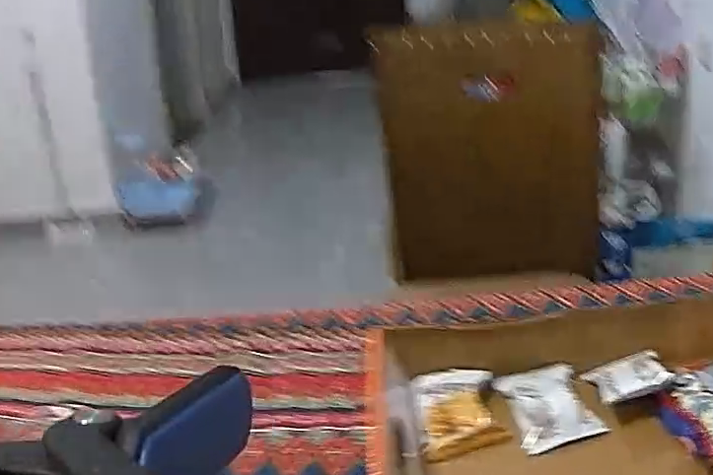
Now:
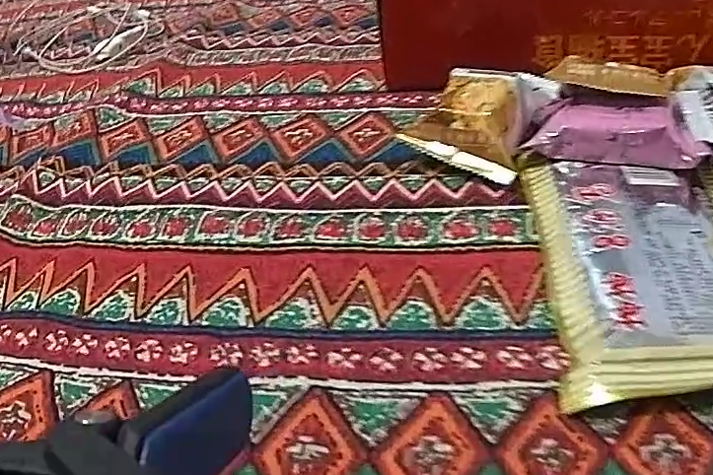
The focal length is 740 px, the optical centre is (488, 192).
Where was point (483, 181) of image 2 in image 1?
out of view
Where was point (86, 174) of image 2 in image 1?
out of view
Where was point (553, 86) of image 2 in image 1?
out of view
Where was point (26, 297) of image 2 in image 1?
out of view
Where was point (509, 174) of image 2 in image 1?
out of view
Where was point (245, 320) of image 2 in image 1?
out of view
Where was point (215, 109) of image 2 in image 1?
out of view
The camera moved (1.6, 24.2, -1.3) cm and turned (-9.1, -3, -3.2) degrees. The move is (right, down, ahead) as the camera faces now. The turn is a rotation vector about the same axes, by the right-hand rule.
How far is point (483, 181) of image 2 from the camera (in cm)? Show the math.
Match in image 1: out of view, so can't triangulate
Depth by eye ≈ 34.2 cm
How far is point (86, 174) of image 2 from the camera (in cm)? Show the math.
Match in image 1: out of view, so can't triangulate
Depth by eye ≈ 34.6 cm
